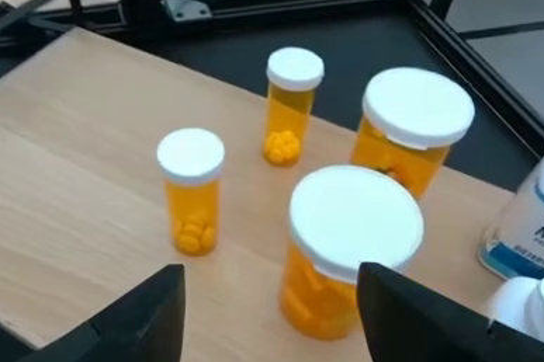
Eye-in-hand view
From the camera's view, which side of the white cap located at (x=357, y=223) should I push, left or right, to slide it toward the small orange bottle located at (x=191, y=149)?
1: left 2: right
2: right
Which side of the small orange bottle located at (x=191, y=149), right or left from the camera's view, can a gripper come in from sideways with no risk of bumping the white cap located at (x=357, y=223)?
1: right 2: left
2: left
